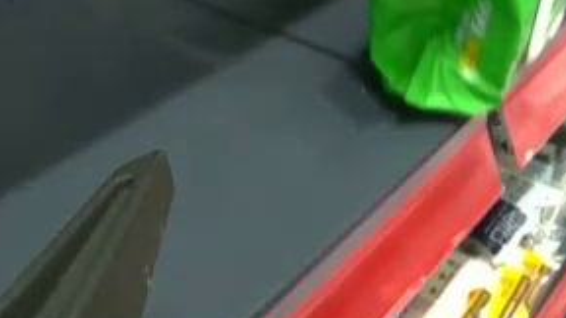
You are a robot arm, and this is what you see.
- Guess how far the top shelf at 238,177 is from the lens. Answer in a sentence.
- Relative to the camera, the top shelf at 238,177 sits at a depth of 31.2 centimetres.
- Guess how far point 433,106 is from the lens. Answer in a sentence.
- Relative to the camera, point 433,106 sits at a depth of 32.0 centimetres.
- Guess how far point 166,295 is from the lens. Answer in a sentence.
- Relative to the camera, point 166,295 sits at a depth of 26.2 centimetres.
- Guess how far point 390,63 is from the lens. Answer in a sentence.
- Relative to the camera, point 390,63 sits at a depth of 33.6 centimetres.
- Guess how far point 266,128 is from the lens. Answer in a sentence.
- Relative to the camera, point 266,128 sits at a depth of 34.0 centimetres.
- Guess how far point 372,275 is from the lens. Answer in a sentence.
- Relative to the camera, point 372,275 sits at a depth of 27.5 centimetres.
